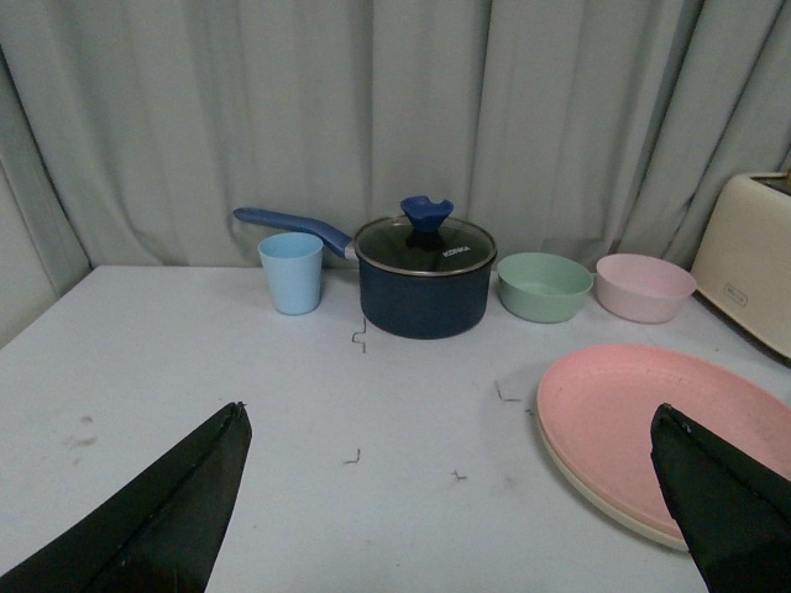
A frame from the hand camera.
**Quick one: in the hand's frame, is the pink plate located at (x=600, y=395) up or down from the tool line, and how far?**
Move the gripper 247 mm down.

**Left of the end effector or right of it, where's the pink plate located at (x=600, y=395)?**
Should be right.

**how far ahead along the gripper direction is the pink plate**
Estimated 291 mm.

